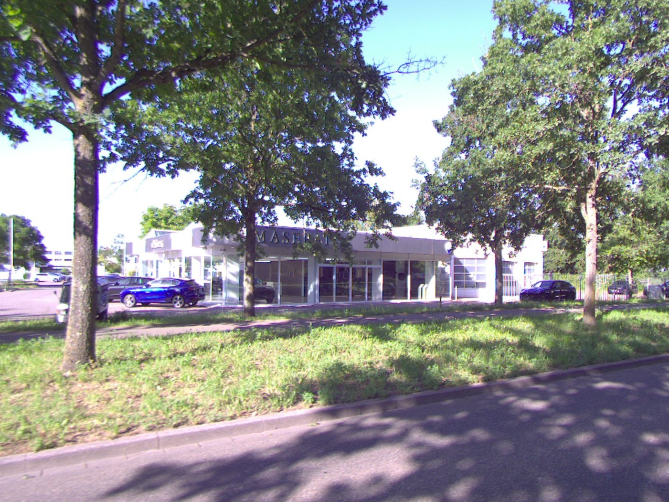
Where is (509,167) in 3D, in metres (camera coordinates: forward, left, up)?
(16.28, -6.03, 2.76)

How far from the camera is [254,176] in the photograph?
16.3m

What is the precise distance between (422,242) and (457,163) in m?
14.3

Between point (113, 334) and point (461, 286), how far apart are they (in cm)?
3693

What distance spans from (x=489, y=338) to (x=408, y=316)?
406 cm

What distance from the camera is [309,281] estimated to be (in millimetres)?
30782

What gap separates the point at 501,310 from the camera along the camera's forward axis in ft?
48.2

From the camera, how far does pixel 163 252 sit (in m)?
37.4

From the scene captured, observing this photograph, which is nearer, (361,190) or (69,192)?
(69,192)

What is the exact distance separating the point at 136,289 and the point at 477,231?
19007 mm

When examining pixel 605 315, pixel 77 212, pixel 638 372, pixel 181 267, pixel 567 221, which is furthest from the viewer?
pixel 181 267

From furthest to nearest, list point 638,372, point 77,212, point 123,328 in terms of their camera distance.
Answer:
point 123,328 > point 638,372 > point 77,212

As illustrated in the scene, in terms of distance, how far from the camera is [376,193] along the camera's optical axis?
1694 centimetres

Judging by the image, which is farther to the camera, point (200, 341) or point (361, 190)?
point (361, 190)

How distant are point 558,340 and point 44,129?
8903mm

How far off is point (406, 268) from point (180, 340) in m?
27.9

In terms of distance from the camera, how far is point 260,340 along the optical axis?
356 inches

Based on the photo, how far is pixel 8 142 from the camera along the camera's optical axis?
34.5 feet

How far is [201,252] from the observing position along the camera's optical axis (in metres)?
30.7

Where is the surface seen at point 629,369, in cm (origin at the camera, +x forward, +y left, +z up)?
(727, -460, -179)

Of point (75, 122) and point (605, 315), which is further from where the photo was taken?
point (605, 315)

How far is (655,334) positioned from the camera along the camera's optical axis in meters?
9.85

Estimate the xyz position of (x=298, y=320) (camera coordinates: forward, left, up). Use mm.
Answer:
(12331, 939, -1768)
